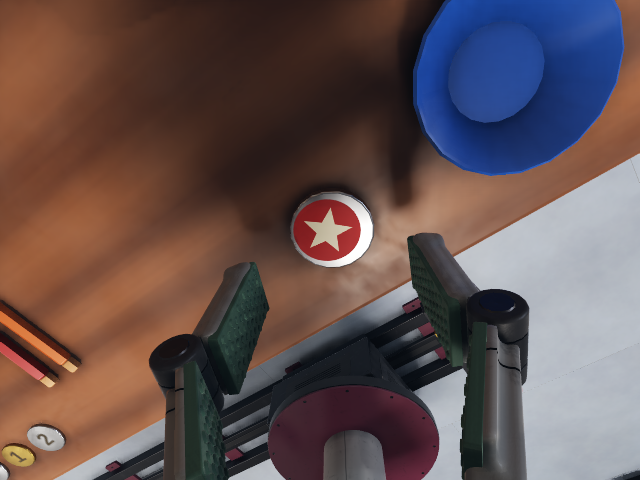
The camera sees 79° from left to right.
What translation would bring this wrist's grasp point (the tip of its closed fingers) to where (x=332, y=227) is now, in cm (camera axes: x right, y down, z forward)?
(0.0, -2.4, 3.3)

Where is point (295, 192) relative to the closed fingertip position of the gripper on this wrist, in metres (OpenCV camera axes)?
(-0.018, -0.041, 0.032)

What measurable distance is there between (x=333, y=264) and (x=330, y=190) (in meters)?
0.04

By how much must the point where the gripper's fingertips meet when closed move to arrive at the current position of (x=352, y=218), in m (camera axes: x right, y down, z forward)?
(0.010, -0.029, 0.030)

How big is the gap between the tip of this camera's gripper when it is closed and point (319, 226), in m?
0.04

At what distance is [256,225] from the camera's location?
197 mm

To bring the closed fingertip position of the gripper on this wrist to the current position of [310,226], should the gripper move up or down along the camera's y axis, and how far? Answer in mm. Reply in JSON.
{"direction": "up", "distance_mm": 25}

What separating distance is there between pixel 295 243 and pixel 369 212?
40mm

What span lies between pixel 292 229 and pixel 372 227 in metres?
0.04

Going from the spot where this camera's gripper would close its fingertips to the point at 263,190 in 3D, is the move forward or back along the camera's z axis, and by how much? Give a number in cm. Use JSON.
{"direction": "forward", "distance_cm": 3.2}

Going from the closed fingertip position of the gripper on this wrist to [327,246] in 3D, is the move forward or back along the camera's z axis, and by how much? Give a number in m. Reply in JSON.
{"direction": "forward", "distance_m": 0.037}

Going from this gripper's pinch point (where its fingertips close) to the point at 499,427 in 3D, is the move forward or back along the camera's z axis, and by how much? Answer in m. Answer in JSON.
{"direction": "back", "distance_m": 0.077}

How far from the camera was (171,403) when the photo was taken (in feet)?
0.35

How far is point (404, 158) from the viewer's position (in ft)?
0.59

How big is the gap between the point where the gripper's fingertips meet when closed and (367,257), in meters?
0.05

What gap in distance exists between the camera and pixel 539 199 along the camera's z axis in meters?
0.19

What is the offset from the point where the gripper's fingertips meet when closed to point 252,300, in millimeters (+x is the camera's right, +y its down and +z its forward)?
(-33, 5, -5)

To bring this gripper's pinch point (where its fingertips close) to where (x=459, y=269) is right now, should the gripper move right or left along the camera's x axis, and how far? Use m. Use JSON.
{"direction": "right", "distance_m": 0.040}

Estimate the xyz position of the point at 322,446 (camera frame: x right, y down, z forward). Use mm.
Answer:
(7, 568, 1068)

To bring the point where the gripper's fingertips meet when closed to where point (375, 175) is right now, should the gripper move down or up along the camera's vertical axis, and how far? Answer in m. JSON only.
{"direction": "up", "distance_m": 0.049}
